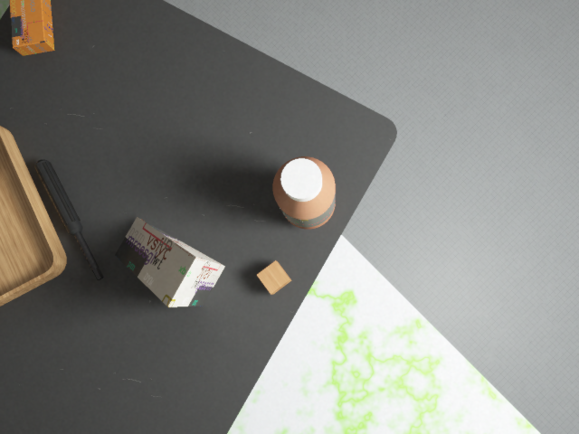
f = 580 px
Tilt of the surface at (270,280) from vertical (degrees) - 90 degrees
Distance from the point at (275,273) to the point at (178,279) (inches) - 4.1 in
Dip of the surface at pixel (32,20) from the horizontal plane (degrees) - 0 degrees
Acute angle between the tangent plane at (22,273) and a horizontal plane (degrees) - 0 degrees
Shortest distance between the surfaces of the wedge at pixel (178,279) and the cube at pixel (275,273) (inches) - 1.3 in
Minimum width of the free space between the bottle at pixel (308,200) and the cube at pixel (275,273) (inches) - 1.4 in
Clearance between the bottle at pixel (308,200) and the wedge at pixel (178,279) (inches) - 2.8 in
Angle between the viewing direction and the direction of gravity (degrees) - 9 degrees
